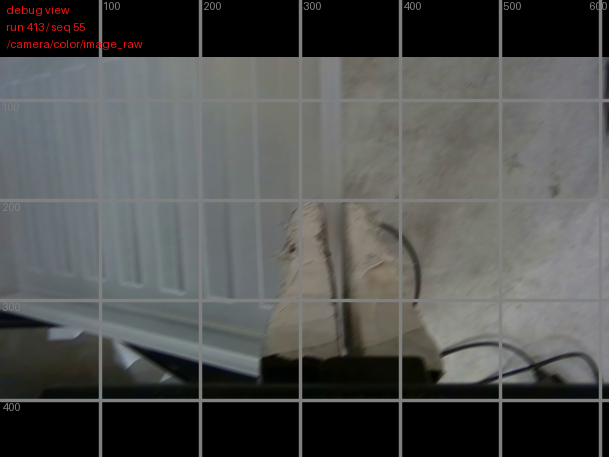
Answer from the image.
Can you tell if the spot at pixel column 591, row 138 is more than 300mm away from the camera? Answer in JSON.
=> {"estimate": true}
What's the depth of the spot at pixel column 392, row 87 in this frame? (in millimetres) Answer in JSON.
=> {"estimate_mm": 479}
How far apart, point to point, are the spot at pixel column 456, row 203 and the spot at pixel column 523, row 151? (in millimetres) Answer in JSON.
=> {"estimate_mm": 133}
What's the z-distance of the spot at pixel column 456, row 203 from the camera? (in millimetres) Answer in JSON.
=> {"estimate_mm": 500}
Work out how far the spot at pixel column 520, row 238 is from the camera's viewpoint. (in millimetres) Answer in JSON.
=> {"estimate_mm": 508}
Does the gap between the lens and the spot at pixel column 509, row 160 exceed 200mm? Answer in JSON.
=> {"estimate": true}
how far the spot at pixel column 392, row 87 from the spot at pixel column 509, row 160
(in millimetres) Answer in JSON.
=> {"estimate_mm": 223}
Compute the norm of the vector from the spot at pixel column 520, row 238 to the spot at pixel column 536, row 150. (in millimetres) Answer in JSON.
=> {"estimate_mm": 143}
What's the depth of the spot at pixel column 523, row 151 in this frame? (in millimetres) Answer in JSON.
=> {"estimate_mm": 486}
